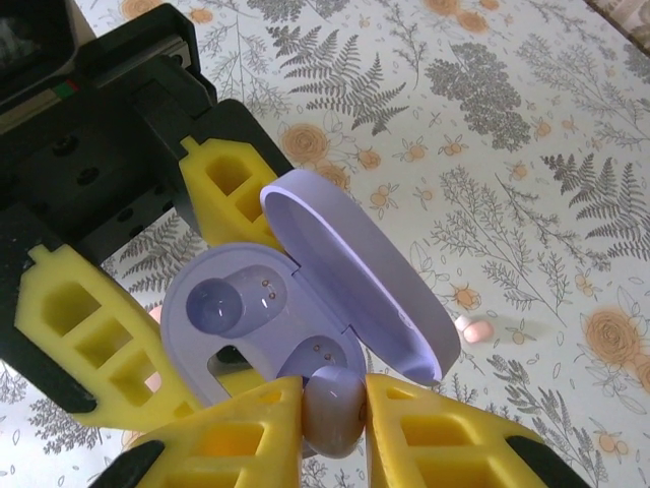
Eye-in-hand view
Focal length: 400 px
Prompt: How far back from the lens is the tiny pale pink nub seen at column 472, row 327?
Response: 11.2 inches

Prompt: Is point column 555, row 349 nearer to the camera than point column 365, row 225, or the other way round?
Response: point column 365, row 225

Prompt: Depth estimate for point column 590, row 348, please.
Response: 11.9 inches

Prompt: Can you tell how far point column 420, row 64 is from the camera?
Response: 15.3 inches

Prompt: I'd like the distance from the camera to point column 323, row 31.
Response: 15.4 inches

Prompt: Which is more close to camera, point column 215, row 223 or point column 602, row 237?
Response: point column 215, row 223

